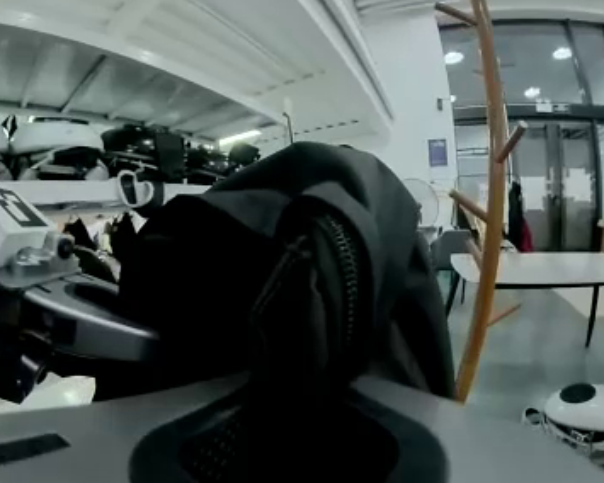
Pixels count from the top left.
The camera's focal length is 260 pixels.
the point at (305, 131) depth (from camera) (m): 4.66
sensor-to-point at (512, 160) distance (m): 3.47
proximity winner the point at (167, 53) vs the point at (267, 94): point at (167, 53)
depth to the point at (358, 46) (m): 2.18
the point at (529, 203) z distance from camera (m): 3.42
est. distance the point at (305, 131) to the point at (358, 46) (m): 2.53
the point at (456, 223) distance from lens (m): 3.82
